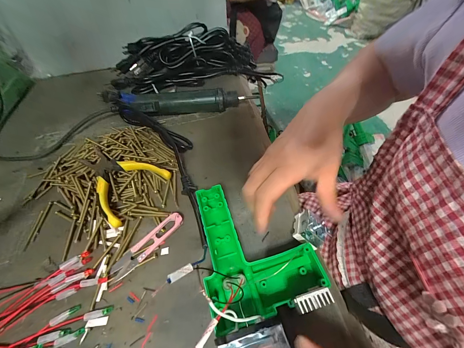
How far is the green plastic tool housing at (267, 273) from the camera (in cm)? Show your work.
Edge pixels: (215, 185), (254, 323)
Real size across the line of sight ≈ 16.5 cm
Apparent size = √((254 - 215)² + (323 - 185)²) = 143 px
Focal length ≈ 220 px
Depth = focal length × real size / apparent size = 220 × 16.5 / 143 = 25.4 cm
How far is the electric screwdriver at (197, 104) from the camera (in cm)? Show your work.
Edge pixels: (125, 103), (259, 96)
Real size across the line of sight ≈ 25.9 cm
Apparent size = √((259 - 125)² + (103 - 96)²) = 134 px
Depth = focal length × real size / apparent size = 220 × 25.9 / 134 = 42.5 cm
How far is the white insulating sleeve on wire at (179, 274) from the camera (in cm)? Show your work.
Edge pixels: (166, 281), (193, 266)
Real size across the line of sight ≈ 2.5 cm
Apparent size = √((193 - 166)² + (281 - 266)²) = 31 px
Depth = focal length × real size / apparent size = 220 × 2.5 / 31 = 17.7 cm
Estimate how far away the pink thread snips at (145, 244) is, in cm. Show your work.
Edge pixels: (107, 281), (182, 217)
Real size across the line of sight ≈ 12.0 cm
Apparent size = √((182 - 107)² + (281 - 217)²) = 99 px
Depth = focal length × real size / apparent size = 220 × 12.0 / 99 = 26.7 cm
